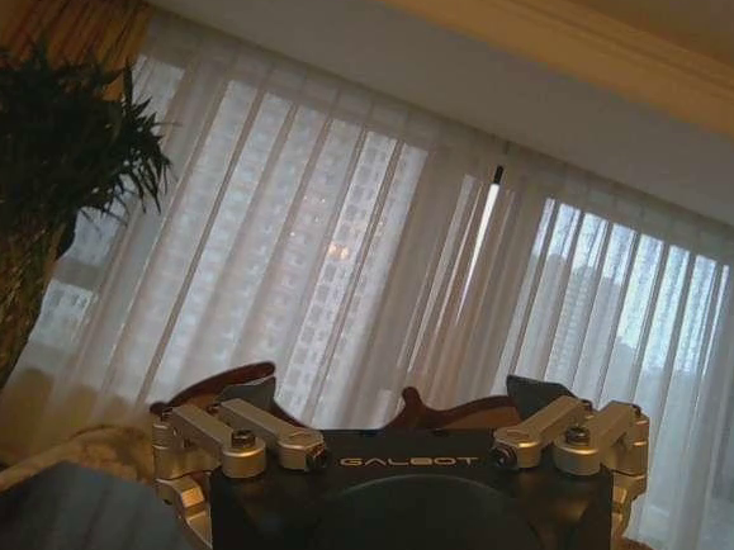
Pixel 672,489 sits 2.6 m from the camera.
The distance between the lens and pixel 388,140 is 2.6 m.
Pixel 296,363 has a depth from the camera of 2.4 m.
